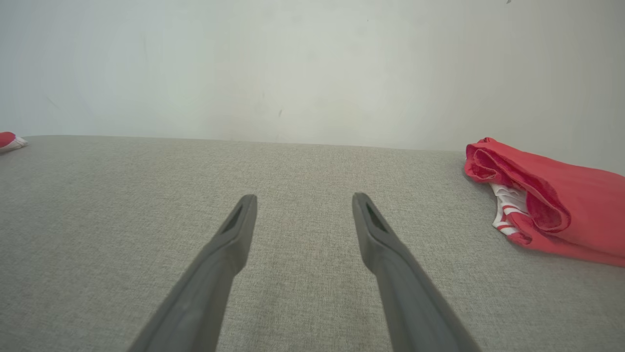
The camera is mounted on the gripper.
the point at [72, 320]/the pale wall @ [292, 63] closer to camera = point at [72, 320]
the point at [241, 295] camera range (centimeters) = 15
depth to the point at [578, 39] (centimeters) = 37
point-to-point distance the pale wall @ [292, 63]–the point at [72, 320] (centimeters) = 46
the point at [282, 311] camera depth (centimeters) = 15
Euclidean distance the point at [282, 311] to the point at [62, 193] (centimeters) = 26
